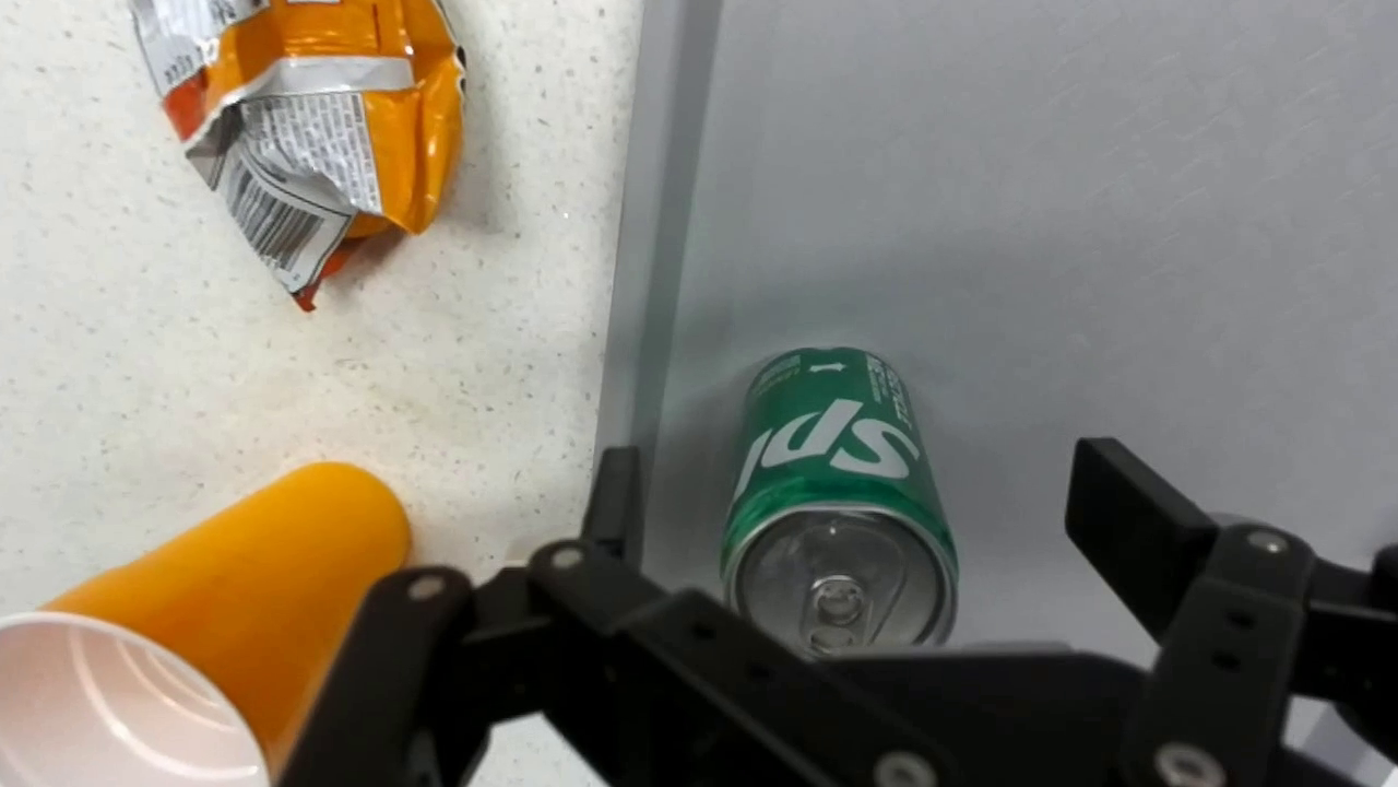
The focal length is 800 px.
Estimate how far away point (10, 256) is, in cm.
29.6
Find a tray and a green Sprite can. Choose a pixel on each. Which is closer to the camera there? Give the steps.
Tray: pixel (1045, 195), depth ≈ 24.7 cm
Green Sprite can: pixel (837, 561), depth ≈ 18.2 cm
Compare the depths: 18.2 < 24.7
Closer: green Sprite can
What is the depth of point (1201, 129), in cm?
23.5
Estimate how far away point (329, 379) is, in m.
0.300
